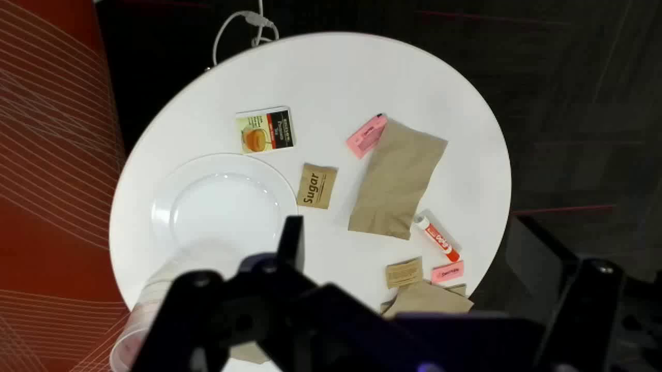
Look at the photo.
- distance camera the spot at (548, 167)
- approx. 5.4 ft
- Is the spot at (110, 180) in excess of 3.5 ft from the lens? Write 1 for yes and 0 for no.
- 0
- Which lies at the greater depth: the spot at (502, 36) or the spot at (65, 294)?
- the spot at (502, 36)
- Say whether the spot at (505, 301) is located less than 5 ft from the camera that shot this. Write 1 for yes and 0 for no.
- 0
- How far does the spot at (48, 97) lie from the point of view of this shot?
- approx. 2.0 ft
